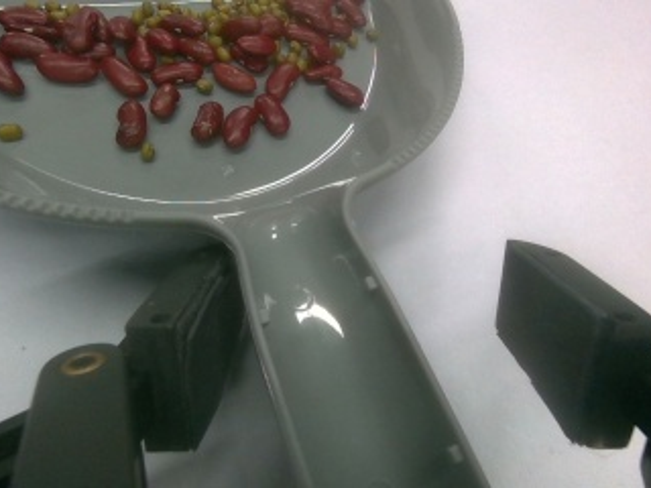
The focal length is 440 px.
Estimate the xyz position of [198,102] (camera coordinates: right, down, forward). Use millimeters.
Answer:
(-42, -47, 145)

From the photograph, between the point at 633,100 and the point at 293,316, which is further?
the point at 633,100

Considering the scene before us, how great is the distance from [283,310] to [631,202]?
16.0cm

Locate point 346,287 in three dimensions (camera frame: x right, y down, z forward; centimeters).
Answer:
(0.4, 0.8, 7.8)

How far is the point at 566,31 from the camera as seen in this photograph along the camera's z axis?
8.46 inches

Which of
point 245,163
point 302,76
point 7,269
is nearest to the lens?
point 7,269

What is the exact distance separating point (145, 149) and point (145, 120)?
0.010m

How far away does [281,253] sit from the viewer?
0.080 m

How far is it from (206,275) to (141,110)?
0.080 m

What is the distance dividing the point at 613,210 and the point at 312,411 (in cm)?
15.1

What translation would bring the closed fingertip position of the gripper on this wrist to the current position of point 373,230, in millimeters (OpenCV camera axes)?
(5, -12, 25)

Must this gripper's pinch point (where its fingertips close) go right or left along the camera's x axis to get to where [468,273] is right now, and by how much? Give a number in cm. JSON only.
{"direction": "right", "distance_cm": 3.5}

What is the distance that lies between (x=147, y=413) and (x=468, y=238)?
0.113 metres

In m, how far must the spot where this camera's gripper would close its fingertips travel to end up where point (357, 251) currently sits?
0.034

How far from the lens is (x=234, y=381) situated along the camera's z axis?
10.7cm

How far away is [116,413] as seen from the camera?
0.172 ft

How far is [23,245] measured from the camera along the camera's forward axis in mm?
113

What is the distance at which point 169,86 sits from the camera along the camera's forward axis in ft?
0.461

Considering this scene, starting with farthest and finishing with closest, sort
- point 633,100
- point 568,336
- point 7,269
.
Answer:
point 633,100
point 7,269
point 568,336

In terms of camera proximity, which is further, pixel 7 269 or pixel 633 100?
pixel 633 100

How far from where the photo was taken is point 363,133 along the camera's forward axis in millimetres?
156

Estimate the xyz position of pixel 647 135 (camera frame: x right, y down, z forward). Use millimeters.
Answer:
(141, -48, 191)

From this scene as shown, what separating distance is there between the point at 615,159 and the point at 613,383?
0.482 feet

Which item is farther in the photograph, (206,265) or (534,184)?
(534,184)

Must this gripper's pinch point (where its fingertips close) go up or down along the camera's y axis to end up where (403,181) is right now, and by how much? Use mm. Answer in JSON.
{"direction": "up", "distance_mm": 29}

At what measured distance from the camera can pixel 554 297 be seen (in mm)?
77

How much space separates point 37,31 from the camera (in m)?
0.138
